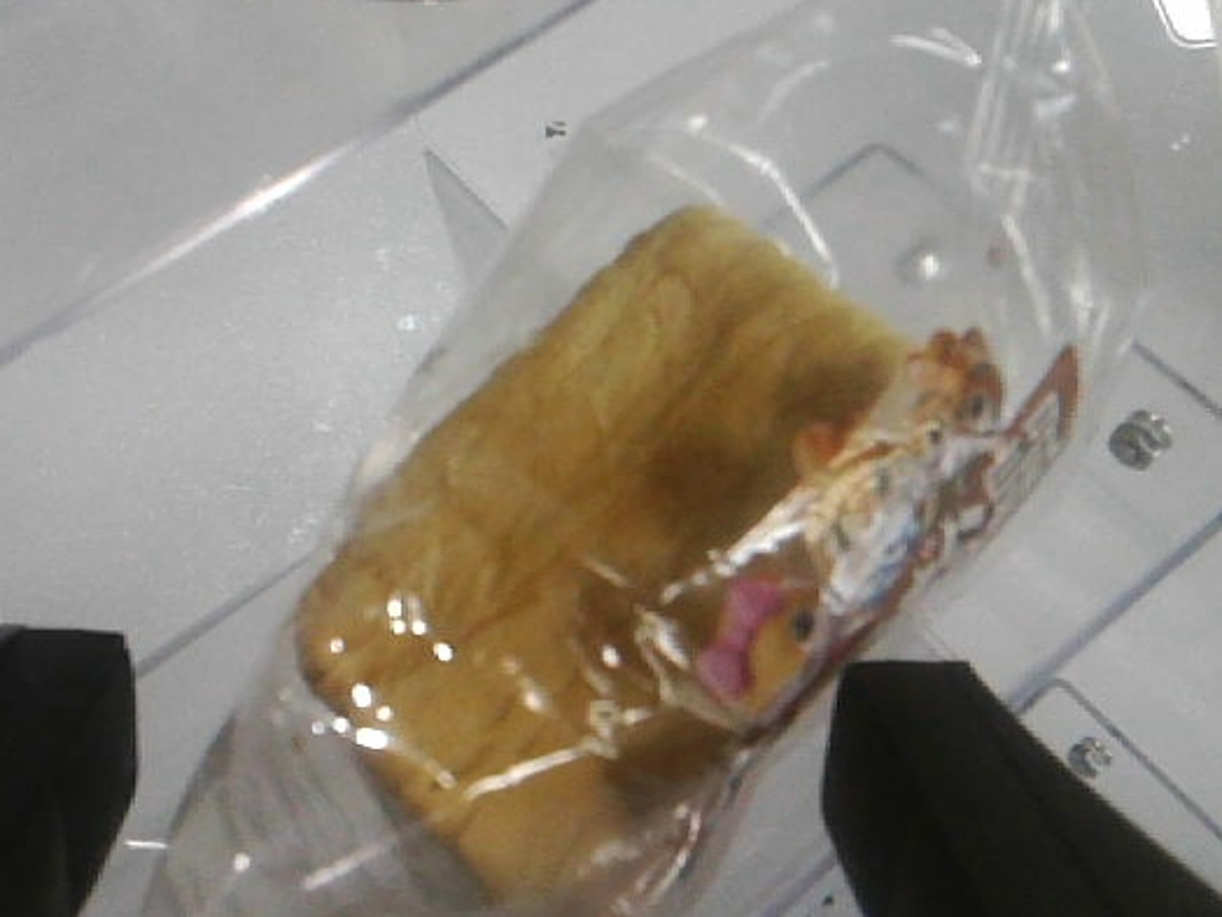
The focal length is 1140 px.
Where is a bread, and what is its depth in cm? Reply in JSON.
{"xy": [467, 619], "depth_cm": 11.7}
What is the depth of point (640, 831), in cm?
11.5
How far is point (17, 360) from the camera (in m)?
0.346
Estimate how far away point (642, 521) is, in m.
0.121
